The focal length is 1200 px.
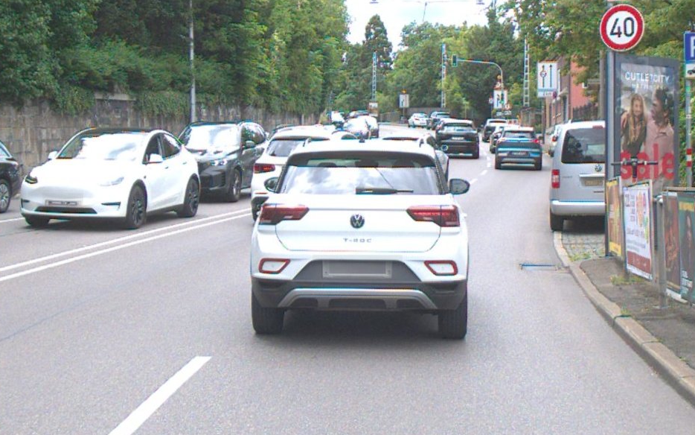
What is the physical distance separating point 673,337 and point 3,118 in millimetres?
23703

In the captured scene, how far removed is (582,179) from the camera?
20561 millimetres

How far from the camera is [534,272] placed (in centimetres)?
1499

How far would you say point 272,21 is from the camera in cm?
5614

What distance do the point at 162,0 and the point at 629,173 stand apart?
32.0 m

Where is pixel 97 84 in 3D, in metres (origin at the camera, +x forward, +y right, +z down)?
(34.92, -7.32, -3.69)

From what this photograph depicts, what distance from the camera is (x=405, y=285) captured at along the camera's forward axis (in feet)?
28.7

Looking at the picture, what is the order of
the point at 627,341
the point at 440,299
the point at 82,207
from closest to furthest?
the point at 440,299
the point at 627,341
the point at 82,207

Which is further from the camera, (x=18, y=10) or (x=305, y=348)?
(x=18, y=10)

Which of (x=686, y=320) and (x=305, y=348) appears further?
(x=686, y=320)

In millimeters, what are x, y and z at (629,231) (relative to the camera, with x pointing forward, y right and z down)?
(13494, 3153, 143)

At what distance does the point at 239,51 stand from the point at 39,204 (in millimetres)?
31236

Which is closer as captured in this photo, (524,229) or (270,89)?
(524,229)

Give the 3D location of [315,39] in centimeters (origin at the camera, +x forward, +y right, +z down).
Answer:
(6949, -189, -983)

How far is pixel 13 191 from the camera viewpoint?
23.4 meters

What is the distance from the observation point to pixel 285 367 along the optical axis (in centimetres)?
855

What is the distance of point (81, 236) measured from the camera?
18.6 meters

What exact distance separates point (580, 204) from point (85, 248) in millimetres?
8583

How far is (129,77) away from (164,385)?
31454 millimetres

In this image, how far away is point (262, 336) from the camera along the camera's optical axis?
935cm

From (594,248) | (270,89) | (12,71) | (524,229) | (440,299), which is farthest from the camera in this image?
(270,89)

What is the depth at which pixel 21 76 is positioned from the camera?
29565 millimetres

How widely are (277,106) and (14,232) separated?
42721 mm
